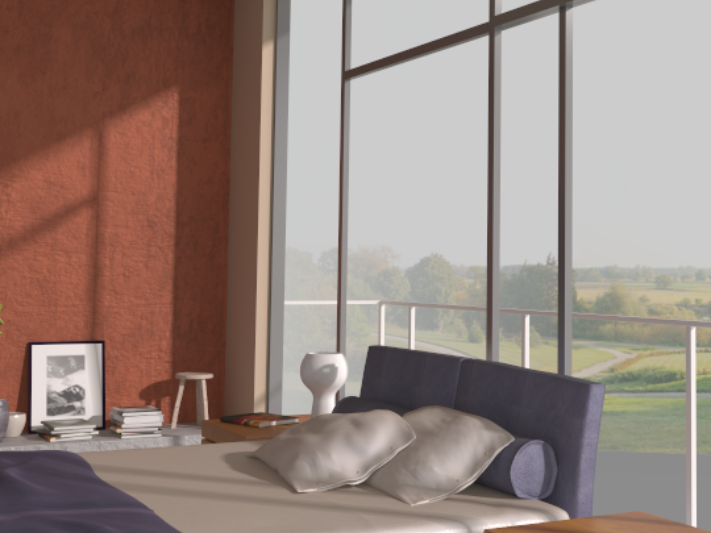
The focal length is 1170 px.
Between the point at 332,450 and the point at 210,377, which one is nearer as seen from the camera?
the point at 332,450

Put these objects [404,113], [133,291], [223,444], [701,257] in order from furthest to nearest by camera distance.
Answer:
[404,113] > [701,257] > [133,291] > [223,444]

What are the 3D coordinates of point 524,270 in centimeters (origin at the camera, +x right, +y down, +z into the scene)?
(349, 9, 2394)

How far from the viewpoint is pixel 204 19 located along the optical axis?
795 centimetres

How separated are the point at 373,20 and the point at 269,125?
58.5ft

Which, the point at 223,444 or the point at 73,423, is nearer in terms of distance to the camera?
the point at 223,444

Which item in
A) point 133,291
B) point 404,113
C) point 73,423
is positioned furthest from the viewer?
point 404,113

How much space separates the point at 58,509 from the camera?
3.53 meters

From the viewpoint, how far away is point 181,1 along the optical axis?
25.9 feet

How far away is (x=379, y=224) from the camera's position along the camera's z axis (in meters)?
24.7

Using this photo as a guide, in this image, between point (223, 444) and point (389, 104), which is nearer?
point (223, 444)

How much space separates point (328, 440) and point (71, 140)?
412 cm

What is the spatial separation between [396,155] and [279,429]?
19.5 m

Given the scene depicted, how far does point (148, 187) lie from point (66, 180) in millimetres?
518

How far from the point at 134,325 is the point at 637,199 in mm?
17222

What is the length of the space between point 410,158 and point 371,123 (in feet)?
3.74

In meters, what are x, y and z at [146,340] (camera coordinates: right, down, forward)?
(-1.35, 0.47, 7.81)

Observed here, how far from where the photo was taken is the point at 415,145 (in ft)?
80.6

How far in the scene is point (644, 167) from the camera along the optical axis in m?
23.3

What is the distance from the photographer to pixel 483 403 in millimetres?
4286

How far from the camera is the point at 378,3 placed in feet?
81.3

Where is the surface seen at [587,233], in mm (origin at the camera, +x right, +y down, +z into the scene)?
(4748, -664, 23596)

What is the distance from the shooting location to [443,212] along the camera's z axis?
80.0 ft
